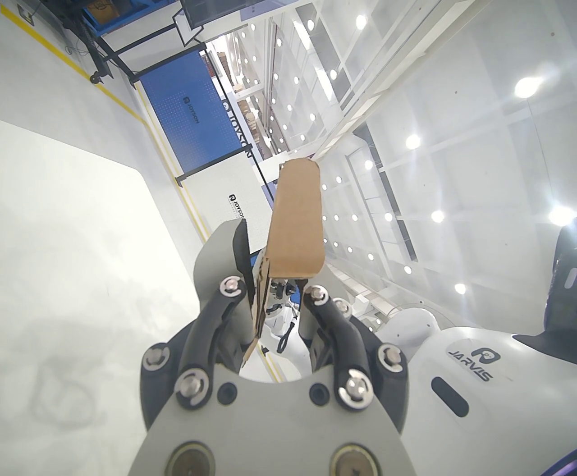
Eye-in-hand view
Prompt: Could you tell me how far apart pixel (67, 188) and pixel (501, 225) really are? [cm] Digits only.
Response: 517.4

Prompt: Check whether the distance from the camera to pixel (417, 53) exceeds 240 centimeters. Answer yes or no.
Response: Yes.

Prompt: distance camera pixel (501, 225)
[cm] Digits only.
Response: 340.1

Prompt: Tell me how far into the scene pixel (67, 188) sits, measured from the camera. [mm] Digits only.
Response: 362

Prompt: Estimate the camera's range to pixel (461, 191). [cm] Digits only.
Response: 377.8

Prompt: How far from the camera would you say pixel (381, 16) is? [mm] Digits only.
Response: 3112

